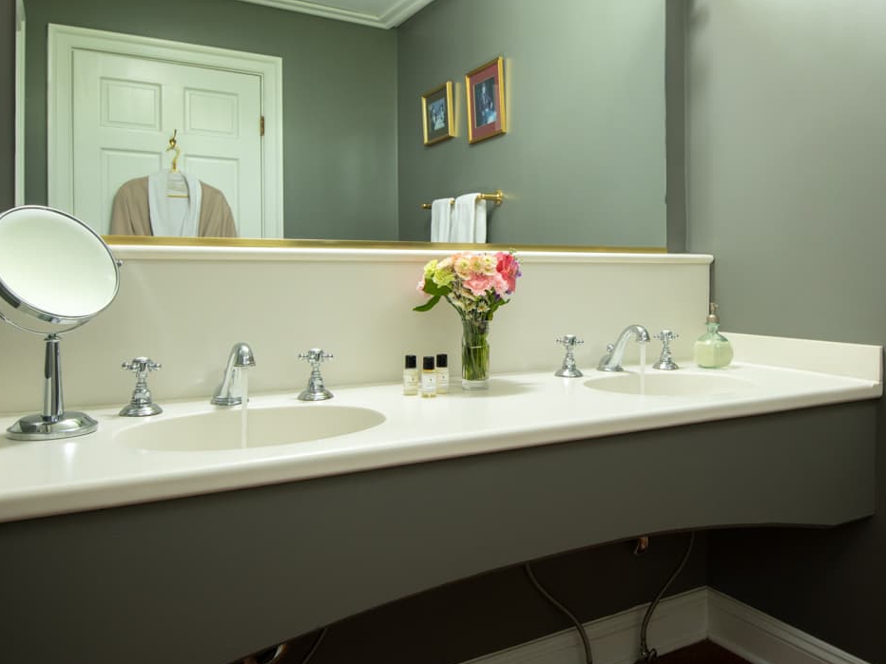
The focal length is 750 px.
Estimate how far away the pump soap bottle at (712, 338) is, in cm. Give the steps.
Opposite edges: (709, 304), (731, 362)
True span ≈ 15.3 cm
Span in the image = √((731 - 709)² + (362 - 304)²) = 62 px
Depth = focal length × true span / span in the image = 750 × 15.3 / 62 = 185.1 cm
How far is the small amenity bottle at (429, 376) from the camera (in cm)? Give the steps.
Opposite edges: (428, 355), (428, 397)
True span ≈ 8.0 cm
Span in the image = 397 - 355 = 42 px
Depth = focal length × true span / span in the image = 750 × 8.0 / 42 = 142.9 cm
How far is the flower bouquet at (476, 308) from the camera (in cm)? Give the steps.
Opposite edges: (508, 251), (465, 389)
True span ≈ 29.6 cm
Span in the image = √((508 - 465)² + (389 - 251)²) = 145 px
Depth = focal length × true span / span in the image = 750 × 29.6 / 145 = 153.1 cm
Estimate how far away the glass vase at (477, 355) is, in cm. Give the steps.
Opposite edges: (473, 311), (473, 389)
True span ≈ 16.1 cm
Span in the image = 389 - 311 = 78 px
Depth = focal length × true span / span in the image = 750 × 16.1 / 78 = 154.8 cm
